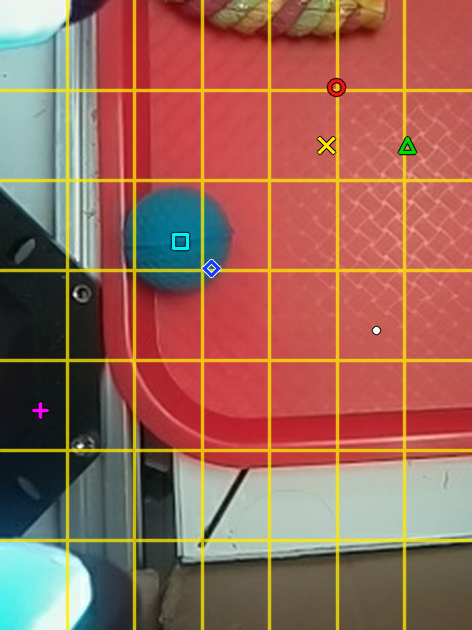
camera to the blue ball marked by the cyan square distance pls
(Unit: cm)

26.9 cm.

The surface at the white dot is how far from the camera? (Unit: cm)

29.1 cm.

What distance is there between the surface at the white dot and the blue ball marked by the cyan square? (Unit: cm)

9.2 cm.

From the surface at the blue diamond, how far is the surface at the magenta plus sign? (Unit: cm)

8.9 cm.

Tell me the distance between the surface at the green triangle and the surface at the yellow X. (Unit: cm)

3.6 cm.

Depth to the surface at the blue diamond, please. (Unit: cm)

27.6 cm.

